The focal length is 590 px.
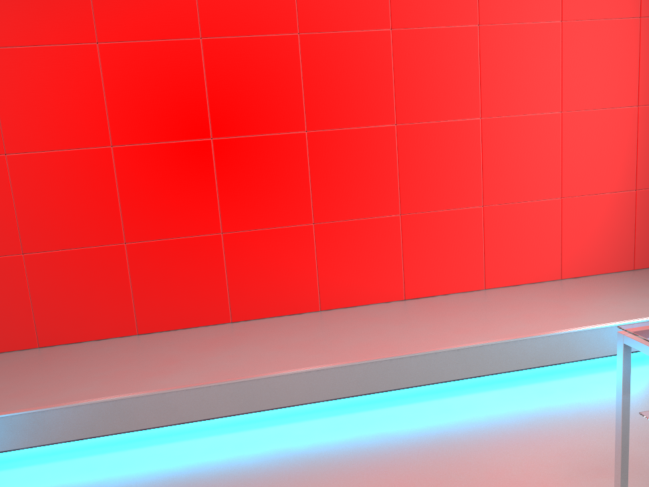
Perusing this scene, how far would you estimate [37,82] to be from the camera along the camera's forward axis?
2.86 metres

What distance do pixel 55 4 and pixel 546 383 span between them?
116 inches

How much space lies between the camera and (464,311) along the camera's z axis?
3.16 meters

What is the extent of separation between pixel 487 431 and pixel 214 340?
4.50 ft

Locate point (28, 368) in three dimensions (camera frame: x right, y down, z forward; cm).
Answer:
(-140, 59, 280)

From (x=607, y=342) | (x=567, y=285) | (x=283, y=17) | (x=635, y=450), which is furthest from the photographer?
(x=567, y=285)

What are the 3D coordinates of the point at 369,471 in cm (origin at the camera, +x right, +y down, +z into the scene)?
(17, 84, 220)

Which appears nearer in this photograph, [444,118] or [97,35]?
[97,35]

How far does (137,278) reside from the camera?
312 centimetres

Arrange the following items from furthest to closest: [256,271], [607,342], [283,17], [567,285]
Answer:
[567,285], [256,271], [283,17], [607,342]

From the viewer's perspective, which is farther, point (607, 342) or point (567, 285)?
point (567, 285)

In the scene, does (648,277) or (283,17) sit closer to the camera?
(283,17)

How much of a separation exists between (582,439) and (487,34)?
214cm

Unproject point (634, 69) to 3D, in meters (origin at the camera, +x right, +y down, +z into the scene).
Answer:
(1.81, -1.02, 3.48)

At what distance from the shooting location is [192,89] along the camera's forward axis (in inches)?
119

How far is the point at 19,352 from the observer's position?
3.03m

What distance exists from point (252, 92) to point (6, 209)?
1360 millimetres

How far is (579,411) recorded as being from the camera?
2.53m

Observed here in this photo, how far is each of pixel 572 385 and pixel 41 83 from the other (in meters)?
2.91

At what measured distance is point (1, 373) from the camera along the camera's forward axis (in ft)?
9.05

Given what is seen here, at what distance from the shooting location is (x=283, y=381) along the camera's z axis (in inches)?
99.5

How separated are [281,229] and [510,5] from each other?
1.76 metres

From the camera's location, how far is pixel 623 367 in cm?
156
